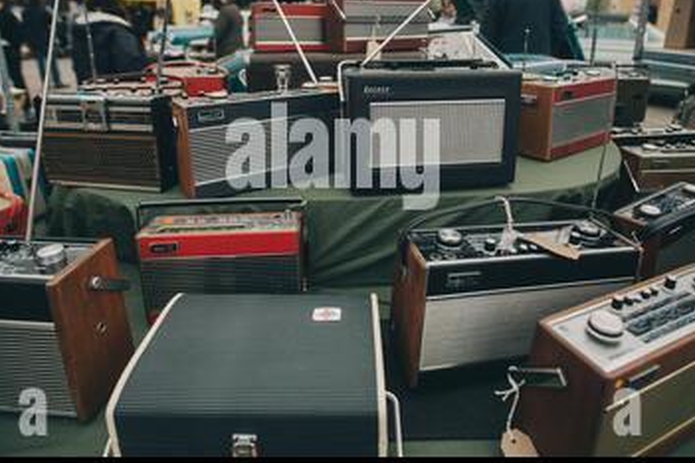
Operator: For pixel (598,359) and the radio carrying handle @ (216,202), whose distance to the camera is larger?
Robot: The radio carrying handle @ (216,202).
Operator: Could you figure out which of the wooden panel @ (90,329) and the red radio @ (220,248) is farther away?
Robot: The red radio.
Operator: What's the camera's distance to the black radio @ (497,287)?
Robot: 27.1 inches.
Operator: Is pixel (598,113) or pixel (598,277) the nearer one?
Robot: Pixel (598,277).
